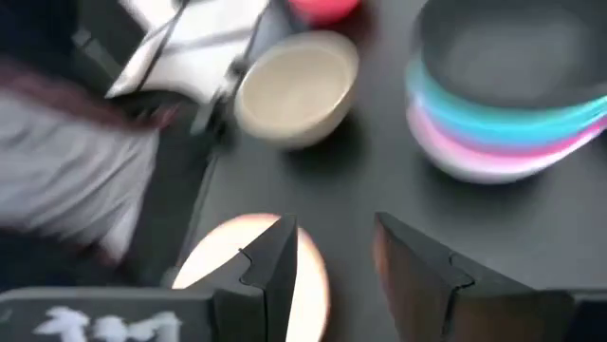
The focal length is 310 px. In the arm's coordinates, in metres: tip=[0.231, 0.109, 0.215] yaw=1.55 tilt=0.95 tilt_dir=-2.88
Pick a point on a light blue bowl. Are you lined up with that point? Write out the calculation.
Light blue bowl: at (489, 124)
Going straight down, the gripper lands at: (402, 304)
Error right in the image ≈ 0.090 m
Error up in the image ≈ 0.102 m
Image right, in the arm's axes = (cos(yaw), sin(yaw)) = (cos(1.55), sin(1.55)) = (0.021, 1.000)
Image up, in the arm's axes = (-sin(yaw), cos(yaw)) = (-1.000, 0.021)
Move = error right × image right + error up × image up = 0.090 × (0.021, 1.000) + 0.102 × (-1.000, 0.021) = (-0.100, 0.092) m
Goal = tip + move = (0.231, 0.109) + (-0.100, 0.092) = (0.131, 0.201) m
Length of the move = √((-0.100)² + 0.092²) = 0.136 m
Lined up (within 0.02 m)? 0.136 ≥ 0.02, so no
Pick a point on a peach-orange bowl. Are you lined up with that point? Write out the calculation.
Peach-orange bowl: at (239, 231)
Going straight down, the gripper lands at: (402, 304)
Error right in the image ≈ -0.138 m
Error up in the image ≈ 0.065 m
Image right, in the arm's axes = (cos(yaw), sin(yaw)) = (cos(1.55), sin(1.55)) = (0.021, 1.000)
Image up, in the arm's axes = (-sin(yaw), cos(yaw)) = (-1.000, 0.021)
Move = error right × image right + error up × image up = -0.138 × (0.021, 1.000) + 0.065 × (-1.000, 0.021) = (-0.068, -0.137) m
Goal = tip + move = (0.231, 0.109) + (-0.068, -0.137) = (0.163, -0.028) m
Length of the move = √((-0.068)² + (-0.137)²) = 0.153 m
Lined up (within 0.02 m)? 0.153 ≥ 0.02, so no
